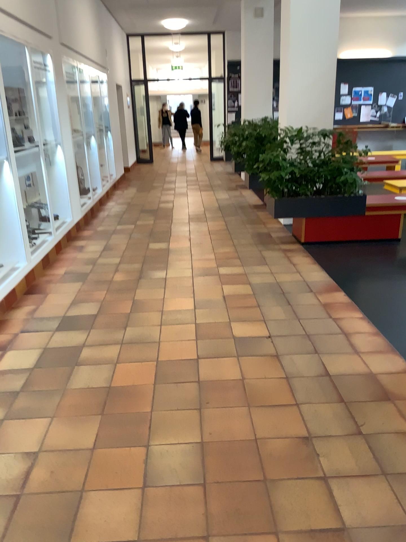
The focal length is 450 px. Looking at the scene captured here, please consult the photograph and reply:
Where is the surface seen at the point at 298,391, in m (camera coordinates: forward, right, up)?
(2.45, 0.53, -0.69)

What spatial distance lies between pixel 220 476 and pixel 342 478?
0.51 meters

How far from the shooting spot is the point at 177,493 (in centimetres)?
182

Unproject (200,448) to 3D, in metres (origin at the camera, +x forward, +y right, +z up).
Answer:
(2.06, -0.01, -0.84)

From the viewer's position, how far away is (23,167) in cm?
414

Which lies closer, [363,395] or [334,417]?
[334,417]

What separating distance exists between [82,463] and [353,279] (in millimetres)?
2849

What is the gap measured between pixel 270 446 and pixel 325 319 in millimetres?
1432

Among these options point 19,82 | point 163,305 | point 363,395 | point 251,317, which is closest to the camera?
point 363,395

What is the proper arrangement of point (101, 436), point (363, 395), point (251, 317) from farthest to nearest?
point (251, 317) → point (363, 395) → point (101, 436)

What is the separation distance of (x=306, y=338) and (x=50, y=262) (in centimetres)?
289

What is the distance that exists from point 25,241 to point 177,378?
2.38m

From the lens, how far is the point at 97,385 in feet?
8.42

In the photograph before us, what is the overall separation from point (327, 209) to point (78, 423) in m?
3.58

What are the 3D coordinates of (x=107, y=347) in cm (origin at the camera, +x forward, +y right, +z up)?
(298, -63, -55)

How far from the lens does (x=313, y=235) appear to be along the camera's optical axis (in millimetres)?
4945

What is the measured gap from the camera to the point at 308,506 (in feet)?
5.72

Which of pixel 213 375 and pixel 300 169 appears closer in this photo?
pixel 213 375

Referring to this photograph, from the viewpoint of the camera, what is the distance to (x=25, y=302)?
373 centimetres

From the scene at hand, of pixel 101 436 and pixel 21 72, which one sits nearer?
pixel 101 436

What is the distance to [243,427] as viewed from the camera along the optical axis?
7.17ft

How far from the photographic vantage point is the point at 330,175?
4.84 metres

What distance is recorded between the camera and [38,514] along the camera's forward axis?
176 cm
